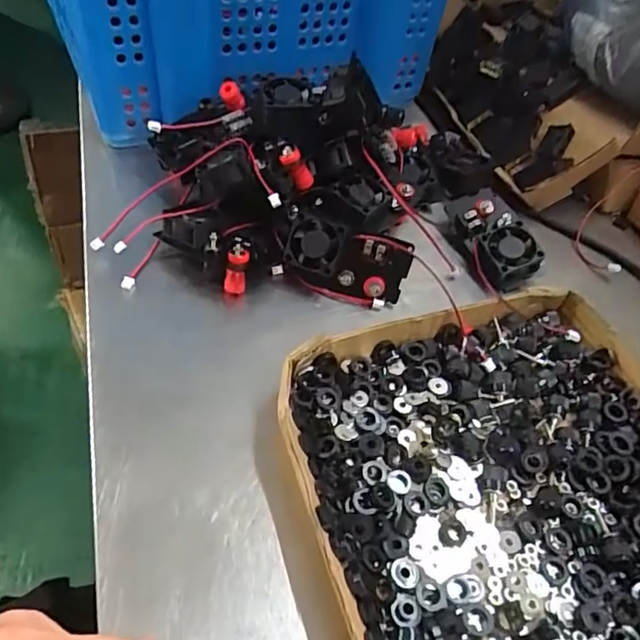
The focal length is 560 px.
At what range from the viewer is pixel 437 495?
324 mm

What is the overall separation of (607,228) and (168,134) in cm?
39.8

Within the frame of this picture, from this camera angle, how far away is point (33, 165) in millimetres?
932

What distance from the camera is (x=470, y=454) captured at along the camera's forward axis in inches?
13.49

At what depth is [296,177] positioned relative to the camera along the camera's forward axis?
41.0 cm

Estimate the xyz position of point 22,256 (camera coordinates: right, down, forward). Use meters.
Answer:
(-0.780, -0.167, 1.454)

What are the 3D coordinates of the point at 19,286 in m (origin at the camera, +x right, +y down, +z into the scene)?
(-0.766, -0.087, 1.416)

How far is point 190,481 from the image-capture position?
0.326 meters

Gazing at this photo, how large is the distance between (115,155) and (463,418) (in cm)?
39.0

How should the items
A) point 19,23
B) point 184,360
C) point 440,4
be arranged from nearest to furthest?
point 184,360 < point 440,4 < point 19,23

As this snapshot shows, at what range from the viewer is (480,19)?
0.592 m

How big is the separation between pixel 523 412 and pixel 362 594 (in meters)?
0.152

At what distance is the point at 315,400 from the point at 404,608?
0.407ft

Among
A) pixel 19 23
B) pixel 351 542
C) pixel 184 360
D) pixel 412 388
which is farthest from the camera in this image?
pixel 19 23

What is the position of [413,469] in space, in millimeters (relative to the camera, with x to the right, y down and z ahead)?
(55, 88, 328)

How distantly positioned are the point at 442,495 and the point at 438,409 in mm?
54

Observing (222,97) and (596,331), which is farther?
(222,97)

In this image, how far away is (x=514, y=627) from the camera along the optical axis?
0.938ft

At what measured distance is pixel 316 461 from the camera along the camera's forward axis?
32.1 centimetres

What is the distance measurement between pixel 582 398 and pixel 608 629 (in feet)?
0.453

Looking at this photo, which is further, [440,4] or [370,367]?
[440,4]

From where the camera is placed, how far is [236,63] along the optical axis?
1.615 ft

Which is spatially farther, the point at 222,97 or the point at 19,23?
the point at 19,23
